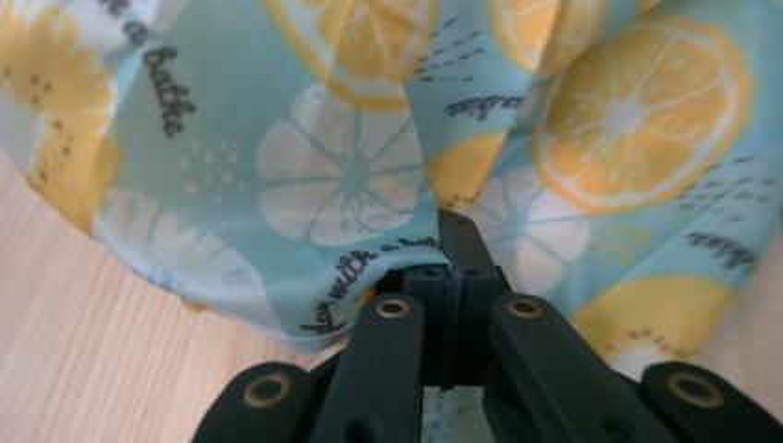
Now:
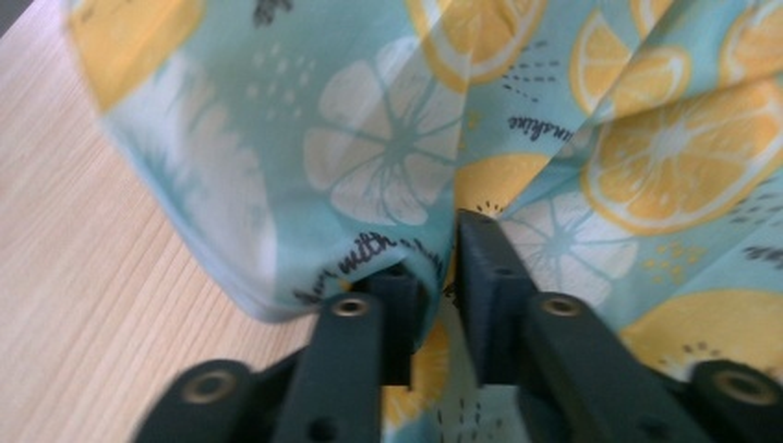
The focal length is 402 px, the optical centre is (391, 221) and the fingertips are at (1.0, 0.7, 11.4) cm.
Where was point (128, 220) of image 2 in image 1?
[83, 270]
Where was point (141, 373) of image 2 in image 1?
[114, 416]
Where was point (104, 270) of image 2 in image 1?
[68, 323]
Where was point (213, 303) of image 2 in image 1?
[169, 337]
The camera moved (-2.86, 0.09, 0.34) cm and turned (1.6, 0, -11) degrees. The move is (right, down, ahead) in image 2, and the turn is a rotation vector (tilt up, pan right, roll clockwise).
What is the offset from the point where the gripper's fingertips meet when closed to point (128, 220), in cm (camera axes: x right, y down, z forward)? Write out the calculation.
In image 1: (83, 270)
Lens distortion: small
Corrected for the turn = (83, 270) rotated by (-1.6, 0, 11) degrees = (78, 221)
Shift in x = 78 - 128 = -50 px
Pixels from centre = 78 - 391 = -313 px
Depth = (focal length * move right - pixels from centre * move ahead) / shift = (402 * (-2.86) - (-313) * 0.34) / (-50) = (-1149.72 - (-106.42)) / (-50) = -1043.3 / (-50) = 20.9 cm
Right of the camera ~ -13.9 cm
Down from the camera ~ -0.1 cm
From the fingertips = (right, down, depth) - fingertips = (-13.9, -0.1, 20.9) - (1.0, 0.7, 11.4) = (-14.9, -0.8, 9.5) cm
Would closing now pinch that exact spot? no
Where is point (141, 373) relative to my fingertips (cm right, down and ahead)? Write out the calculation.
In image 1: (114, 416)
Lens distortion: small
Corrected for the turn = (114, 416) rotated by (-1.6, 0, 11) degrees = (77, 372)
Shift in x = 77 - 141 = -64 px
Pixels from centre = 77 - 391 = -314 px
Depth = (focal length * move right - pixels from centre * move ahead) / shift = (402 * (-2.86) - (-314) * 0.34) / (-64) = (-1149.72 - (-106.76)) / (-64) = -1042.96 / (-64) = 16.3 cm
Right of the camera = (x - centre x) * depth / focal length = (141 - 391) * 16.3 / 402 = -10.1 cm
Down from the camera = (y - centre y) * depth / focal length = (373 - 221) * 16.3 / 402 = 6.2 cm
From the fingertips = (right, down, depth) - fingertips = (-10.1, 6.2, 16.3) - (1.0, 0.7, 11.4) = (-11.1, 5.5, 4.9) cm
Would closing now pinch that exact spot? no
